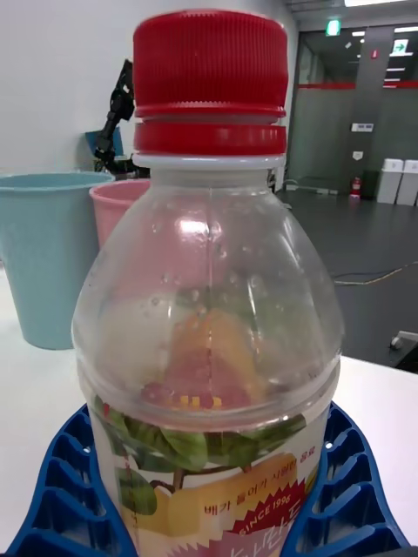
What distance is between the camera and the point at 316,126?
6.219 m

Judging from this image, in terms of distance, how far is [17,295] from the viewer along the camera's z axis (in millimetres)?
455

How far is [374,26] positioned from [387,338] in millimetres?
5067

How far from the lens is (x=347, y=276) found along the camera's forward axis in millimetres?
2815

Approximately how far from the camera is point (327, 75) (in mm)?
5817

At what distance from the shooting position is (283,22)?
4952mm

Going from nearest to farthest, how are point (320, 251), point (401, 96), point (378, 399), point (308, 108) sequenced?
point (378, 399) → point (320, 251) → point (401, 96) → point (308, 108)

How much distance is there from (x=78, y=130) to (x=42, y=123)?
0.250 meters

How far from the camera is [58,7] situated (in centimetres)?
163.8

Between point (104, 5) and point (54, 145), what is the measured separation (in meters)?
0.879

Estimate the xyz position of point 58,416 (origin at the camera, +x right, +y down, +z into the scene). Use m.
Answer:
(-0.158, 0.146, 0.366)

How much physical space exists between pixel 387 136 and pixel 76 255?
5.801 metres

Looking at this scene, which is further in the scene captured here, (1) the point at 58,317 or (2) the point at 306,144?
(2) the point at 306,144

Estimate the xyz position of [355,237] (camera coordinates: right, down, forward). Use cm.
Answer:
(168.9, -49.6, 382.8)

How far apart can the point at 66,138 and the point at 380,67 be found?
16.496 ft

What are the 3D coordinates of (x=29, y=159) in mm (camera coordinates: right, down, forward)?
(-856, -591, 1645)

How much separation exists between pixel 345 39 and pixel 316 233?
3.828 m

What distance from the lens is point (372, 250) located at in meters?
3.424

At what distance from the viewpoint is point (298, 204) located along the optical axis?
18.006 feet

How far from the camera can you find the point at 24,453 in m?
0.323

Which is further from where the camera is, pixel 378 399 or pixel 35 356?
pixel 35 356

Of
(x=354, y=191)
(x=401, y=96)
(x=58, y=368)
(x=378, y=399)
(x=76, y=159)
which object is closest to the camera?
(x=378, y=399)

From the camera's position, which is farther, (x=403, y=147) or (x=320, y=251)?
(x=403, y=147)
